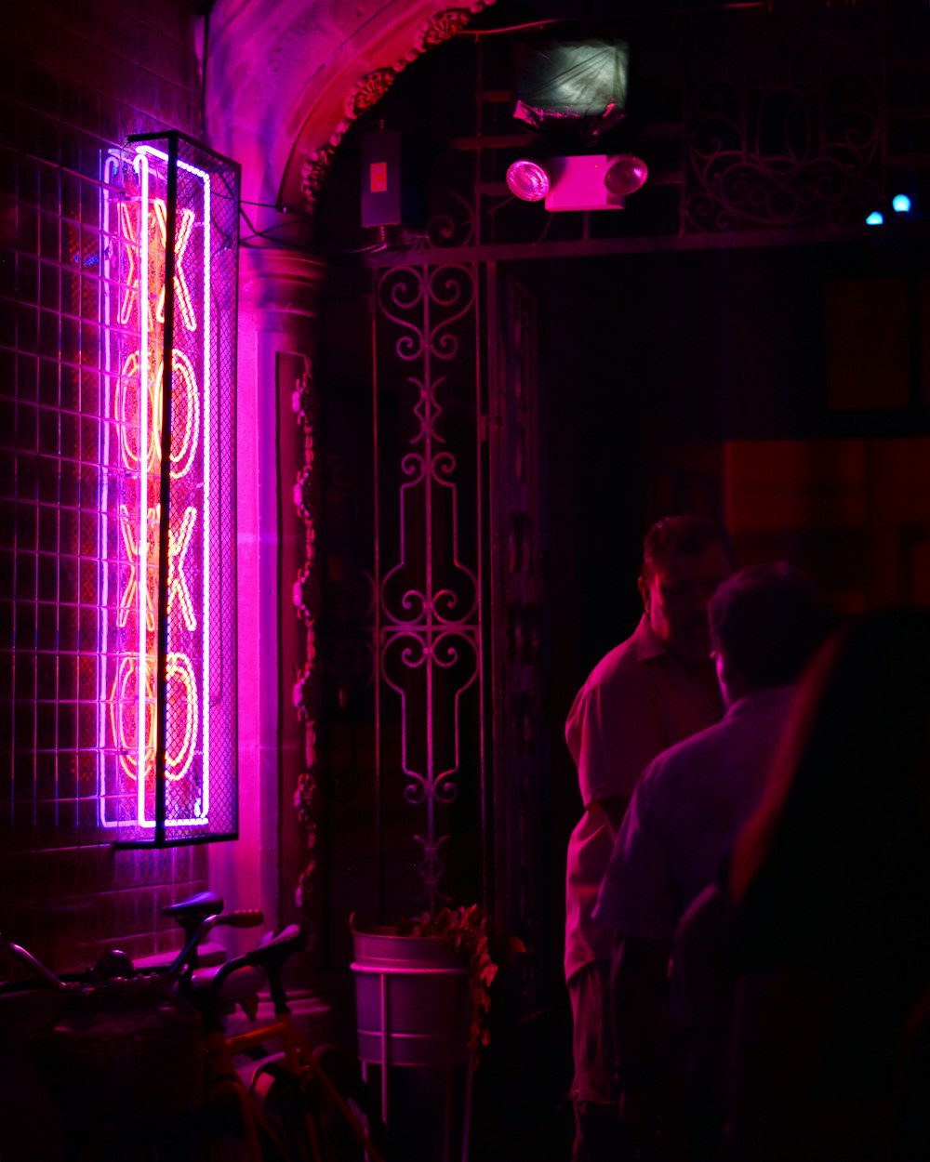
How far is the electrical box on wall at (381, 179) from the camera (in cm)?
660.5
